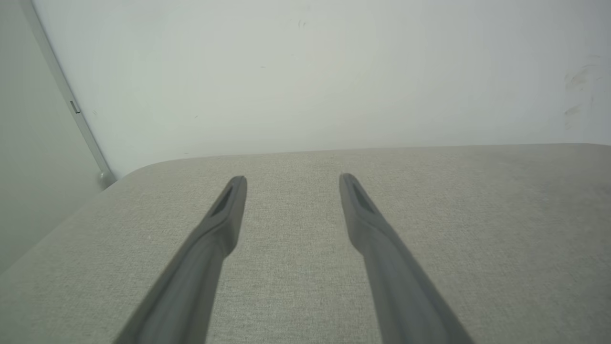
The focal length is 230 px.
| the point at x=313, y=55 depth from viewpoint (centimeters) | 57.8 |
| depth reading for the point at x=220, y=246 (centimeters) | 7.8 |
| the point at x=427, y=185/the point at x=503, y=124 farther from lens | point at x=503, y=124 |
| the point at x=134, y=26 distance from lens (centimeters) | 55.8 |
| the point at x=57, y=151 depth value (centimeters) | 60.5 |
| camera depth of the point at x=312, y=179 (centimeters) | 38.5 |
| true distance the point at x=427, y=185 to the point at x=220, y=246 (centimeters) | 34.0 |
